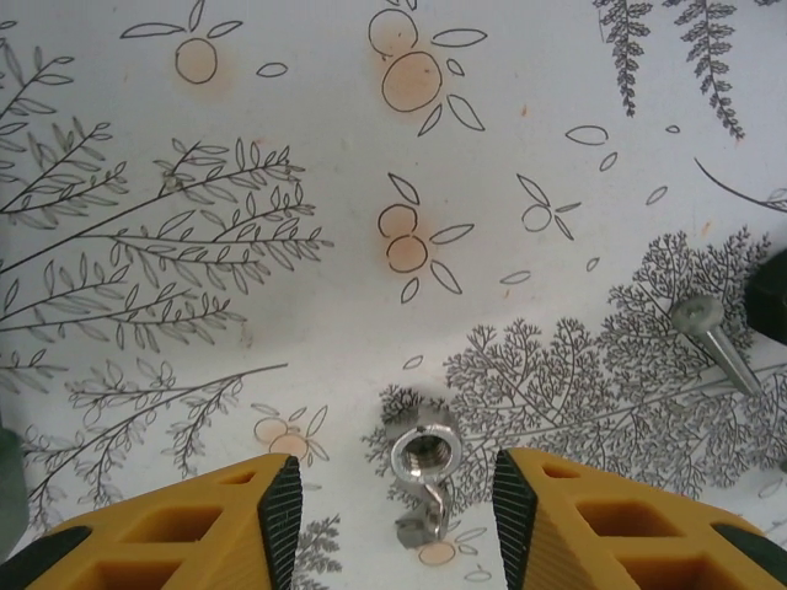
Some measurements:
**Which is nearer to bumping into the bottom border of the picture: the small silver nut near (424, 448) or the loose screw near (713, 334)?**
the small silver nut

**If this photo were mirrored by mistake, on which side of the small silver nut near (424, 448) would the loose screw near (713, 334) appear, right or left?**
left

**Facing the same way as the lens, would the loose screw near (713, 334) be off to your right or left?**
right

